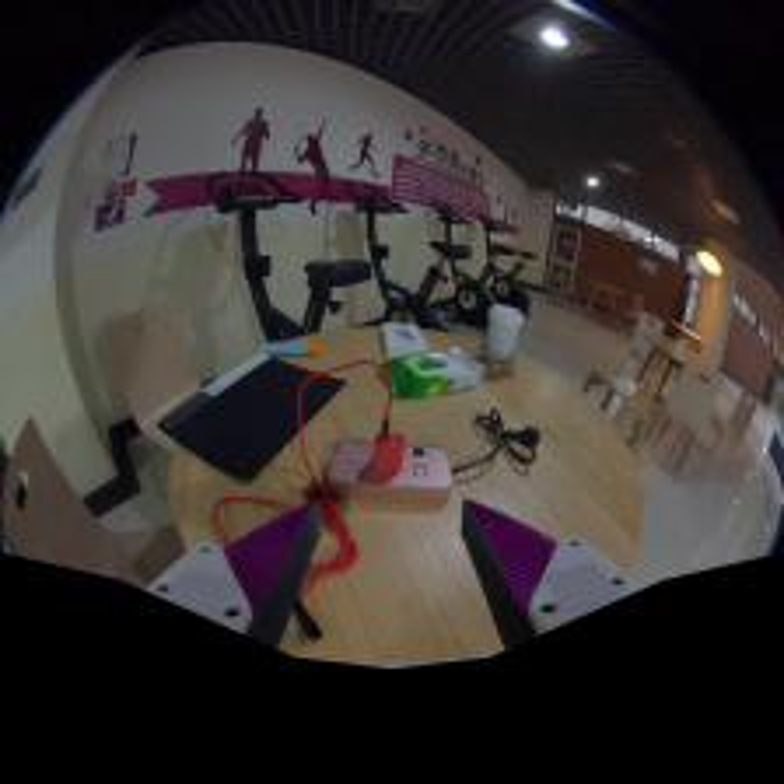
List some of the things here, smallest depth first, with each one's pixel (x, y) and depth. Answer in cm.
1. red cable: [334, 519]; 34.4 cm
2. red charger: [390, 449]; 36.8 cm
3. pink power strip: [425, 481]; 37.6 cm
4. black mouse pad: [239, 428]; 45.8 cm
5. black power cord: [519, 446]; 49.4 cm
6. green tissue pack: [421, 376]; 60.5 cm
7. white cup: [505, 323]; 67.8 cm
8. white box: [400, 341]; 78.5 cm
9. wooden chair: [148, 351]; 92.9 cm
10. exercise bike: [257, 190]; 126.1 cm
11. wooden chair: [635, 407]; 140.7 cm
12. exercise bike: [400, 302]; 223.5 cm
13. exercise bike: [470, 302]; 327.2 cm
14. exercise bike: [505, 288]; 416.2 cm
15. wooden chair: [635, 309]; 521.6 cm

